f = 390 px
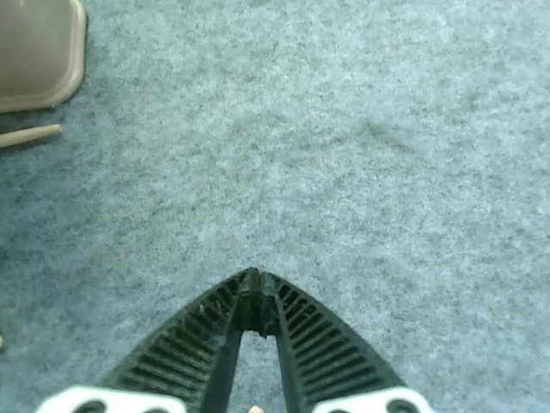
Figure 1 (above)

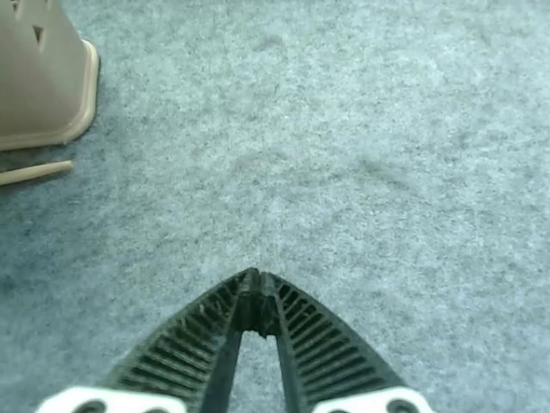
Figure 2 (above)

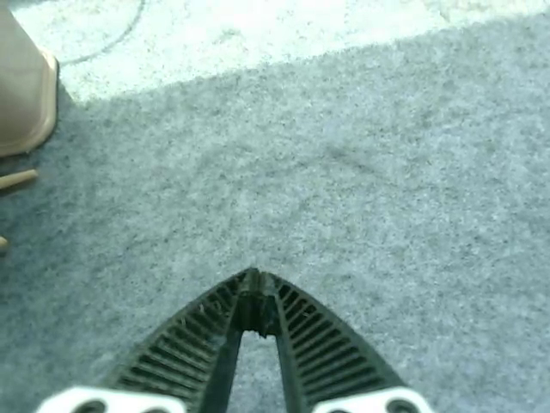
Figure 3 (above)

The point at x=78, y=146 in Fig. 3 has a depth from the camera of 195 millimeters.
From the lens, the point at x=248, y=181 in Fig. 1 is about 169 millimeters away.
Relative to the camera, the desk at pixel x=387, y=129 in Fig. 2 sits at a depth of 197 millimeters.
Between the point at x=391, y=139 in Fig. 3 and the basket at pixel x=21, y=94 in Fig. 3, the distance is 178 millimeters.
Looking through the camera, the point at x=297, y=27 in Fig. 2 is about 232 millimeters away.
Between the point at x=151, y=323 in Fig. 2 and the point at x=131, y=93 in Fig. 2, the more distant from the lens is the point at x=131, y=93 in Fig. 2.
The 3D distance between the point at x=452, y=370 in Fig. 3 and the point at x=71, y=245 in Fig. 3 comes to 165 millimeters.
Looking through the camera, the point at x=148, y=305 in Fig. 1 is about 150 millimeters away.
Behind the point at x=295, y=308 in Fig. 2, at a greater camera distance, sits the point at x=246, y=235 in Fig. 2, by 65 millimeters.
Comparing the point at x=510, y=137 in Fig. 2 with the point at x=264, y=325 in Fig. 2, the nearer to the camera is the point at x=264, y=325 in Fig. 2.
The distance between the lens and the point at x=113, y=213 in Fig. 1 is 164 millimeters.
